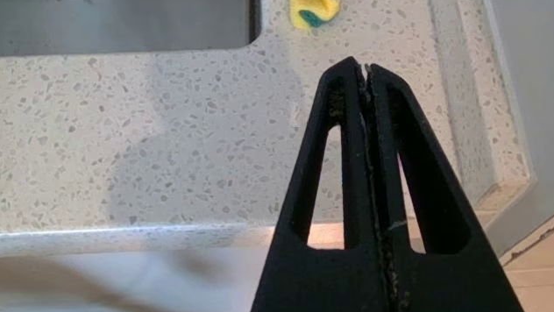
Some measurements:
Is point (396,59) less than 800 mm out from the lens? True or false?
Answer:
true
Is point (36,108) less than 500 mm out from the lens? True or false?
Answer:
true
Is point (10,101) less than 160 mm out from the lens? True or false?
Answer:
false
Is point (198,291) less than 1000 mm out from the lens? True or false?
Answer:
true
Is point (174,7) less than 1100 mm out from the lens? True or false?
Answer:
true
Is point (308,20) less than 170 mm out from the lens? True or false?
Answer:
false
